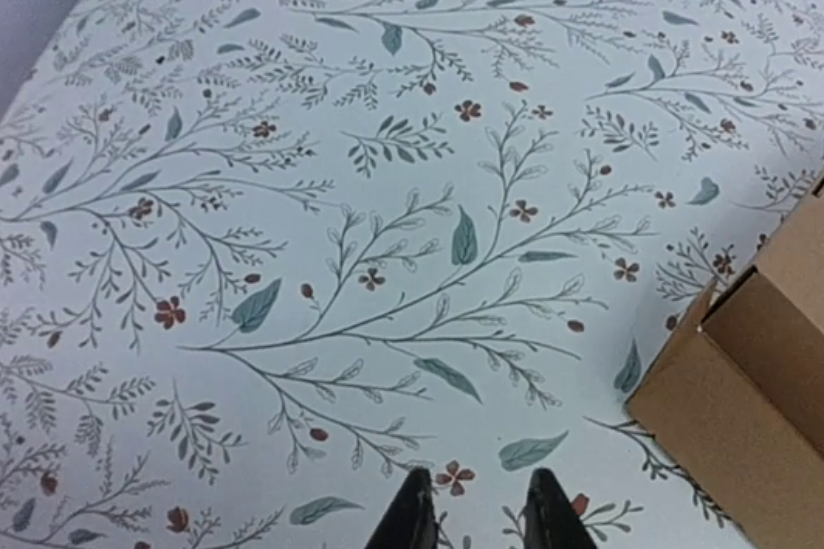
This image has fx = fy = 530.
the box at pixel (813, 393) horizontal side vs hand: Right
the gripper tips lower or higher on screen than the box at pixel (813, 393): Lower
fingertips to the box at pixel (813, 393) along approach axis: 8 cm
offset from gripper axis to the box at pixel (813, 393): 15 cm right, then 7 cm down
